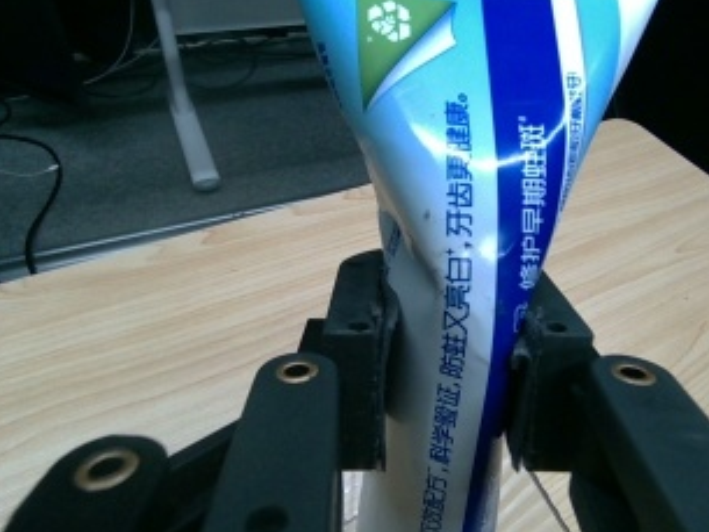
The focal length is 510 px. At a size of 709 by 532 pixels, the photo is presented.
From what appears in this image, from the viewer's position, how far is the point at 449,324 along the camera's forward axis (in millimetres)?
76

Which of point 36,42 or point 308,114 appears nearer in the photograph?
point 36,42

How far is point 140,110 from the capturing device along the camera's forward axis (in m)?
1.58

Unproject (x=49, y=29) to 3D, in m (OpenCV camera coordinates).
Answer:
(-0.698, -0.546, 1.199)

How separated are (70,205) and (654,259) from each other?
1.33m

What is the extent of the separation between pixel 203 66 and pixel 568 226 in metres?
1.67

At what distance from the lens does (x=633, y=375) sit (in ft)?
0.23

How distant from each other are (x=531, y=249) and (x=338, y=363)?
3.3cm

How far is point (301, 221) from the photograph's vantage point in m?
0.40

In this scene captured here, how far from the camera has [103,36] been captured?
1.62 meters

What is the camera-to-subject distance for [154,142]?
148.4cm

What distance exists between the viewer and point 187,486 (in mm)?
64

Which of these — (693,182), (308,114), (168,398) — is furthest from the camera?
(308,114)

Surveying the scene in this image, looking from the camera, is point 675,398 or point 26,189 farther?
point 26,189

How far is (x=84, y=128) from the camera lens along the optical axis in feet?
4.95

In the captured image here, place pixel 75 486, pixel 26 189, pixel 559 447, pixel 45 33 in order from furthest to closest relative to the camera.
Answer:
pixel 26 189 → pixel 45 33 → pixel 559 447 → pixel 75 486

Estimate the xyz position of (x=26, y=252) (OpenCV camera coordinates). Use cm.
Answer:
(-75.0, -3.2, 120.0)

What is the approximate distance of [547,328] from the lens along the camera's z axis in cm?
7.6

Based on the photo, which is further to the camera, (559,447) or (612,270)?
(612,270)

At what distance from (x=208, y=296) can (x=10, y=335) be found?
0.390ft

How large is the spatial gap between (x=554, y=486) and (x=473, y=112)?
268mm

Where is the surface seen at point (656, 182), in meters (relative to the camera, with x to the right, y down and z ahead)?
(0.288, -0.080, 0.461)

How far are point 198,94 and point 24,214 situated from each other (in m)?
0.65
